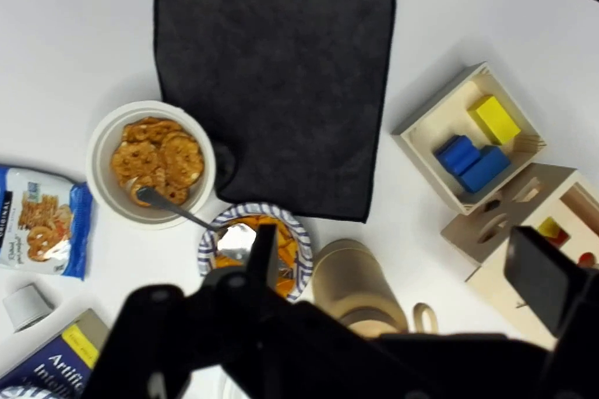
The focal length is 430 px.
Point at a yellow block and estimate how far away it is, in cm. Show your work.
Location: (486, 111)
Edges: (478, 100), (509, 140)
Size in pixels = sqrt((509 - 478)^2 + (140 - 100)^2) = 51 px
Physical size ≈ 6.5 cm
Depth = focal length * physical size / size in pixels = 430 * 6.5 / 51 = 54.8 cm
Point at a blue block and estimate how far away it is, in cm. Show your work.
Location: (494, 162)
Edges: (462, 185), (502, 151)
Size in pixels = sqrt((502 - 462)^2 + (185 - 151)^2) = 52 px
Physical size ≈ 6.5 cm
Depth = focal length * physical size / size in pixels = 430 * 6.5 / 52 = 53.8 cm
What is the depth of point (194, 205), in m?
0.519
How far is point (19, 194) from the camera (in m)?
0.549
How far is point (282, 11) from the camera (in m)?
0.546
